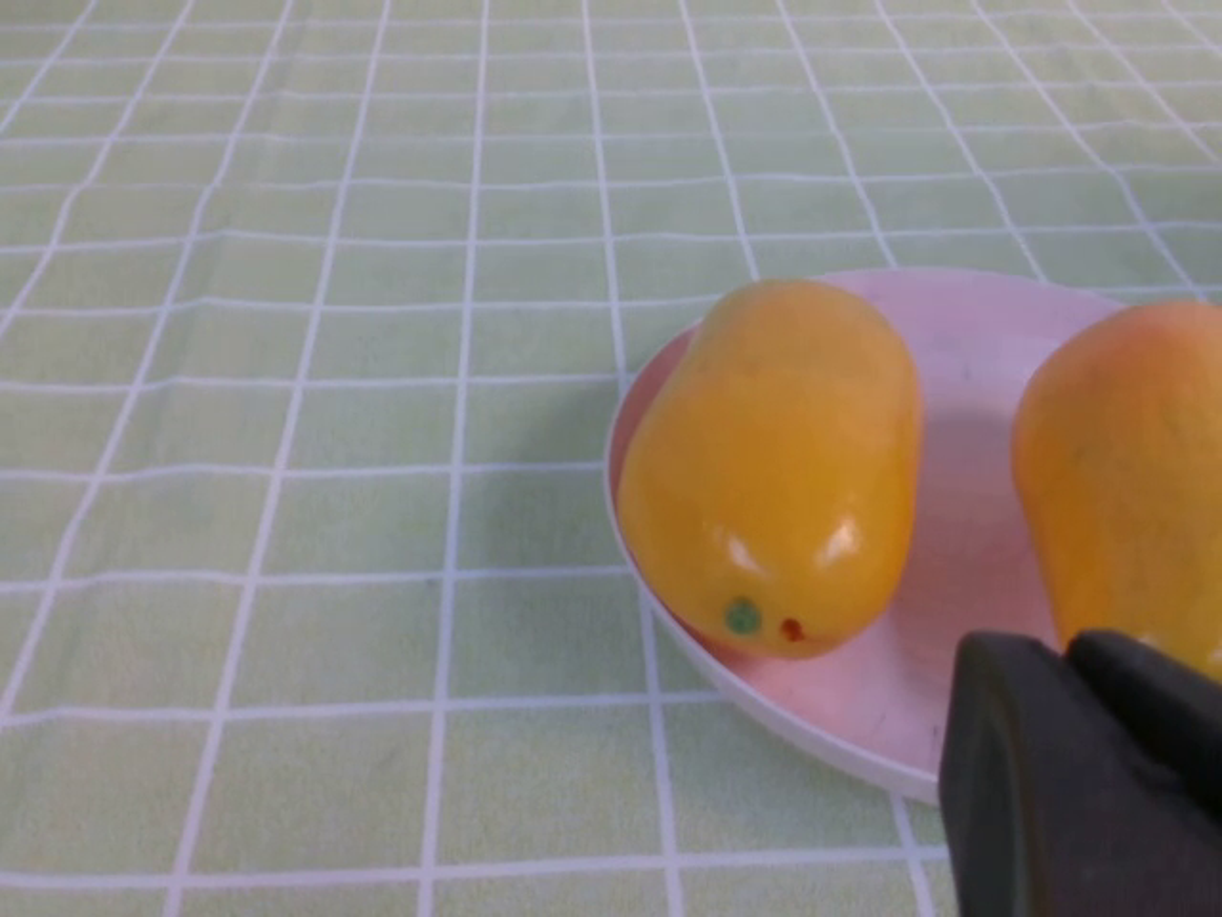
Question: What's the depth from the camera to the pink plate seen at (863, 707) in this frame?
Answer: roughly 255 mm

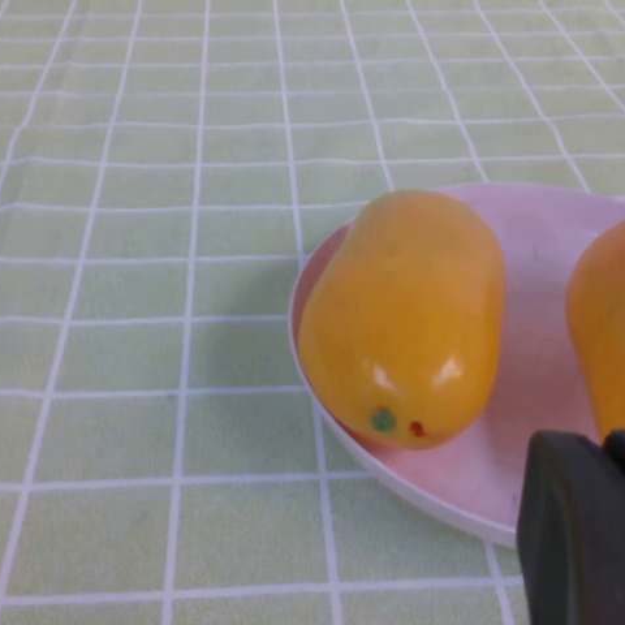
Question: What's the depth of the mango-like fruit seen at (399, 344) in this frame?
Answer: roughly 226 mm

